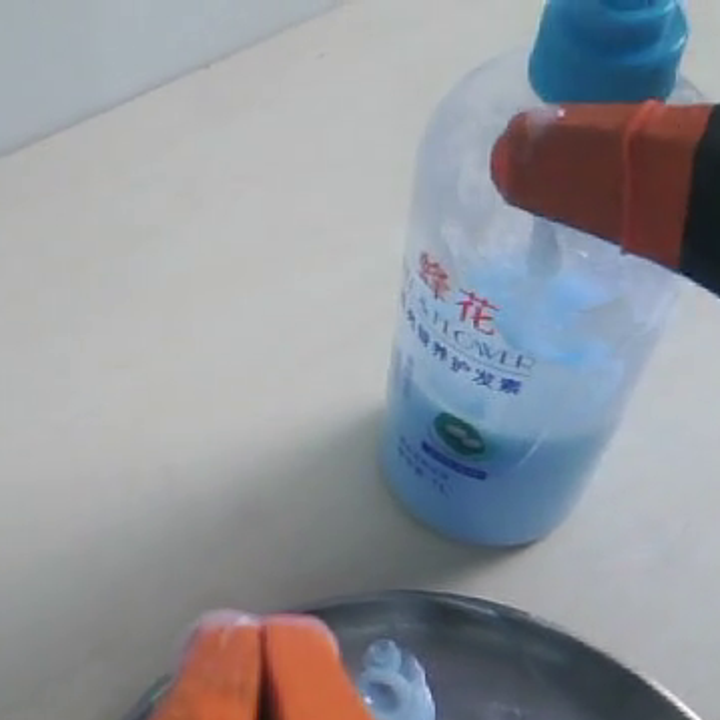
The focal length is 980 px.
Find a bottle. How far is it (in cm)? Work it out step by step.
Position in the image: (532, 321)
Endpoints: (405, 250), (675, 284)
Span in the image = sqrt((675 - 405)^2 + (284 - 250)^2) = 272 px
Real span: about 7.2 cm
Depth = focal length * real span / span in the image = 980 * 7.2 / 272 = 25.9 cm
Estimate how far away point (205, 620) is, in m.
0.389
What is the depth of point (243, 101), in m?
0.544
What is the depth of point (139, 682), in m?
0.378
